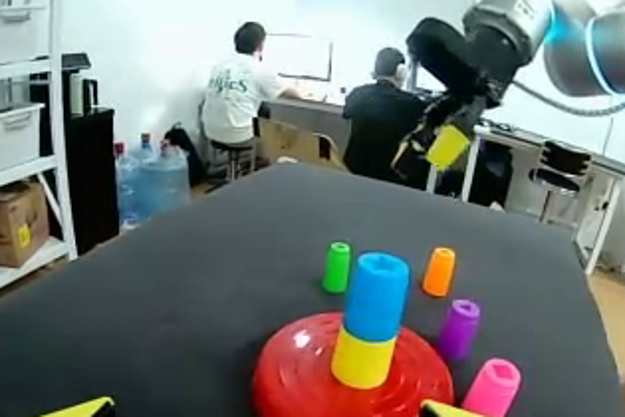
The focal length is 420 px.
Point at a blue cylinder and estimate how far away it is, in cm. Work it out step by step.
Location: (379, 275)
Edge pixels: (368, 339), (387, 254)
Apparent size = √((387 - 368)² + (339 - 254)²) = 87 px
Actual size ≈ 6.4 cm
Depth = focal length · actual size / apparent size = 420 · 6.4 / 87 = 30.9 cm
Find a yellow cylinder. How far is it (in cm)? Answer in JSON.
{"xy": [362, 364], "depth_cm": 30.6}
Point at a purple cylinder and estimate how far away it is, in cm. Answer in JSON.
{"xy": [459, 328], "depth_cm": 36.9}
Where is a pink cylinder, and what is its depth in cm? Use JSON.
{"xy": [495, 388], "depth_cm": 28.0}
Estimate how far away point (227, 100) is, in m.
2.303
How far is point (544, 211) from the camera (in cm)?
230.3
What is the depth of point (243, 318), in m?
0.429
